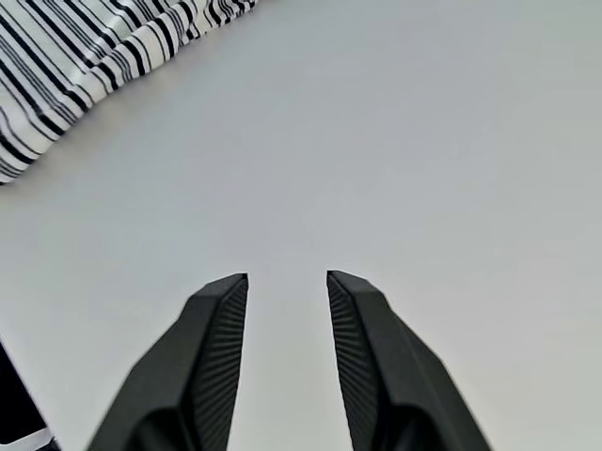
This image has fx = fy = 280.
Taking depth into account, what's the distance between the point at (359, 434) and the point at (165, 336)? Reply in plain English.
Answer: It comes to 51 millimetres.
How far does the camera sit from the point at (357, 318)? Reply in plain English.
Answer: Close to 69 millimetres.
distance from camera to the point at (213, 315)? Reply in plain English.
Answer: The depth is 70 millimetres.
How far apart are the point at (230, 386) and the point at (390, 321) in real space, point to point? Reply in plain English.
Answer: It's about 45 millimetres.
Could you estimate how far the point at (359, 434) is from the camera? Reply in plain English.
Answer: Roughly 68 millimetres.
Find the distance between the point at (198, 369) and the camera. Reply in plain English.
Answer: The depth is 59 millimetres.
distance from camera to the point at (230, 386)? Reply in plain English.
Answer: Its depth is about 76 millimetres.
